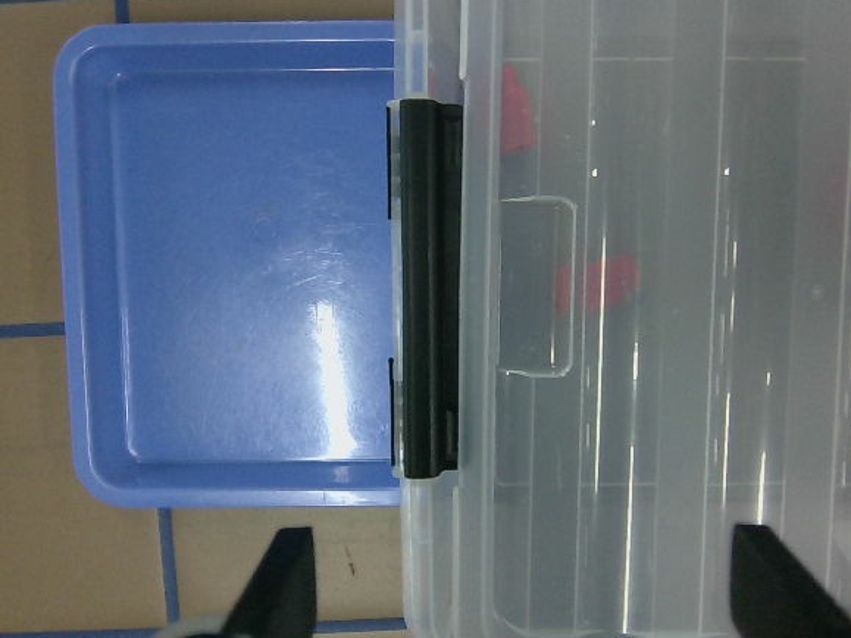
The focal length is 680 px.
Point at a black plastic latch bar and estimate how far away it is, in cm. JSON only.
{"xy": [429, 124], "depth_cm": 31.4}
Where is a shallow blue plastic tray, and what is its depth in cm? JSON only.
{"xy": [227, 269], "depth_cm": 49.0}
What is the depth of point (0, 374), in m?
0.498
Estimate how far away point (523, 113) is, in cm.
33.0
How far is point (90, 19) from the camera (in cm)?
48.1
